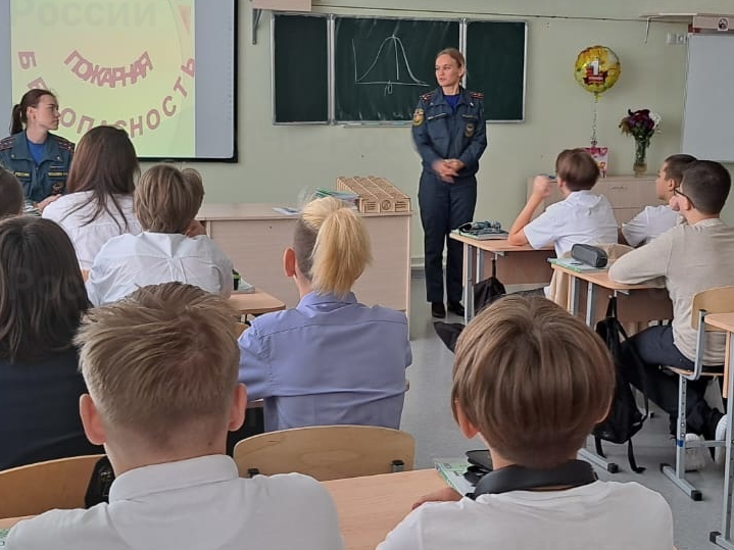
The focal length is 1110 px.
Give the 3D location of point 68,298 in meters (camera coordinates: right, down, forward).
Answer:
(-0.66, 0.05, 2.49)

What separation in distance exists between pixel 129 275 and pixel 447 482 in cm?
209

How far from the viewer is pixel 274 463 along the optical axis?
2441 mm

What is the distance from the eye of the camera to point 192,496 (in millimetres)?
1378

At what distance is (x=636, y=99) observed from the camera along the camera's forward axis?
930 cm

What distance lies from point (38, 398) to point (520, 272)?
4216mm

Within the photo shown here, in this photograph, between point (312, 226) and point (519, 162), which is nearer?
point (312, 226)

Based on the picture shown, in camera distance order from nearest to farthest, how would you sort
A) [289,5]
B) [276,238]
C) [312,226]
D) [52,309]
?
[52,309], [312,226], [276,238], [289,5]

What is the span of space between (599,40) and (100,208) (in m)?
5.85

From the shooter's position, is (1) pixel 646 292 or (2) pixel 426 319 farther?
(2) pixel 426 319

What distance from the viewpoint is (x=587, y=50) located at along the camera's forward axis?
29.6 ft

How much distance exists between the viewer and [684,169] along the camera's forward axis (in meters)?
4.95

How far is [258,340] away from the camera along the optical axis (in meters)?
3.02

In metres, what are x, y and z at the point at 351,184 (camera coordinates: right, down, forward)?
(-0.10, -0.59, 7.23)

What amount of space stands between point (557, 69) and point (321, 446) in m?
7.04

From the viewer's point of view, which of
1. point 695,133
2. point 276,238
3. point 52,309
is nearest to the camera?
point 52,309

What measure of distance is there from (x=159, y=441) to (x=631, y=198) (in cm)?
799

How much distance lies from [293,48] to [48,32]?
1.73 meters

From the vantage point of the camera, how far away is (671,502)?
4.24m

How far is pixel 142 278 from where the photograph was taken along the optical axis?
3763 millimetres

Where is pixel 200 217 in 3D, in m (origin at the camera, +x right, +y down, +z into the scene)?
(-0.95, -0.33, 6.37)

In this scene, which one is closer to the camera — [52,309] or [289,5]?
[52,309]

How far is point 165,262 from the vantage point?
12.5ft
